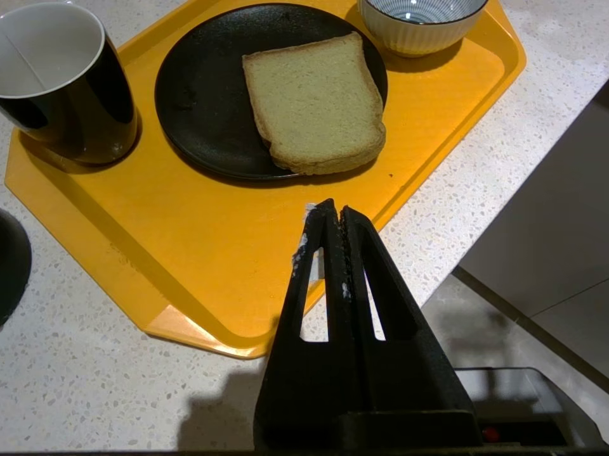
Q1. To get the small striped bowl near 416,26 over to the pale square bread slice near 314,97, would it have to go right or left in the image?
A1. left

Q2. Answer up or down. In the frame, which way is the yellow plastic tray near 182,238 from the glossy black mug near 44,70?
A2. down

Q3. In the picture, is the small striped bowl near 416,26 further left or further right than the yellow plastic tray near 182,238?
A3. right

Q4. which way must the round black plate near 202,94 travel sideways to end up centred in the photo?
A4. right

Q5. To sit in the horizontal centre of the image, should the glossy black mug near 44,70 move right or left?
A5. right

Q6. Image-space vertical direction needed to move the yellow plastic tray near 182,238 onto the small striped bowl near 416,26: up or down?
A6. up

Q7. if the fingers only open to 5 centimeters, is the pale square bread slice near 314,97 narrow enough for them? True or false?
A7. false

